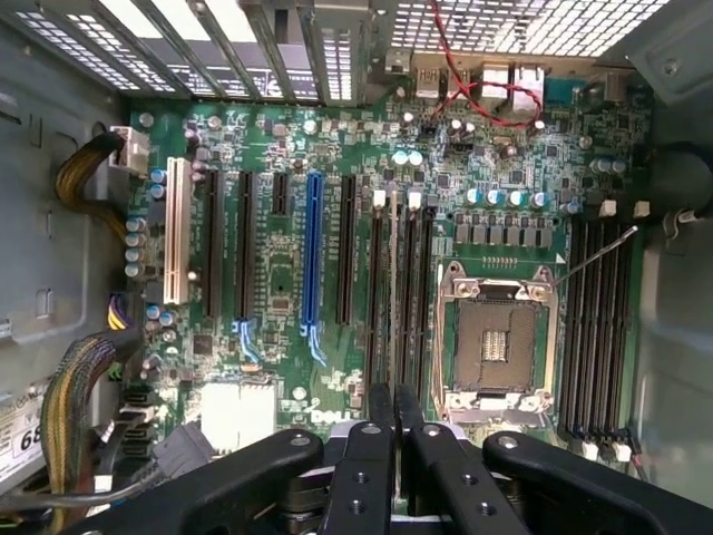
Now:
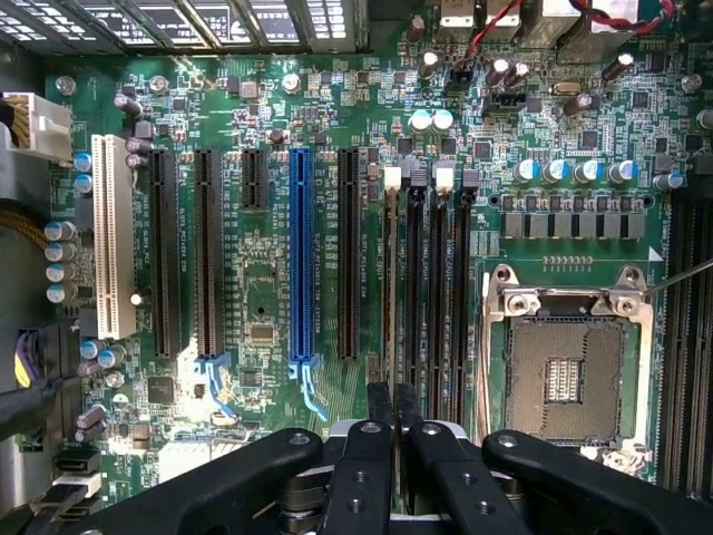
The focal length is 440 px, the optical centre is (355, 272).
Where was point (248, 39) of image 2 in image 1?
[281, 94]
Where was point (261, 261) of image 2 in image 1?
[282, 252]
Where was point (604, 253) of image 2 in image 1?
[525, 256]
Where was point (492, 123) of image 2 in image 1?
[450, 162]
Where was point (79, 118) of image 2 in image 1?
[154, 143]
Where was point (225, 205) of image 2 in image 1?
[258, 211]
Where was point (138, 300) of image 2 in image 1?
[193, 276]
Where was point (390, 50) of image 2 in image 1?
[381, 107]
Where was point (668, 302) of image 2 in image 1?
[569, 292]
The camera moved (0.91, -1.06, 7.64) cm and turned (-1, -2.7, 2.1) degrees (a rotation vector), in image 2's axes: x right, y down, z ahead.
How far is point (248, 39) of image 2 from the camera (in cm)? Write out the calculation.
Same point in image 1: (281, 94)
Lens distortion: small
With the camera's turn undone = (281, 94) rotated by (1, 2.7, -2.1) degrees = (295, 89)
Shift in y = 89 − 39 = 50 px
Pixels from centre = 89 − 272 = -183 px
Depth = (focal length × move down − pixels from centre × move ahead) / shift = (440 × (-1.06) − (-183) × 7.64) / 50 = (-466.4 − (-1398.12)) / 50 = 931.72 / 50 = 18.6 cm
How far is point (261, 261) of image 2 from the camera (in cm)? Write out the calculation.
Same point in image 1: (282, 252)
Lens distortion: small
With the camera's turn undone = (282, 252) rotated by (1, 2.7, -2.1) degrees = (302, 247)
Shift in x = 302 − 261 = 41 px
Pixels from centre = 302 − 355 = -53 px
Depth = (focal length × move right − pixels from centre × move ahead) / shift = (440 × 0.91 − (-53) × 7.64) / 41 = (400.4 − (-404.92)) / 41 = 805.32 / 41 = 19.6 cm
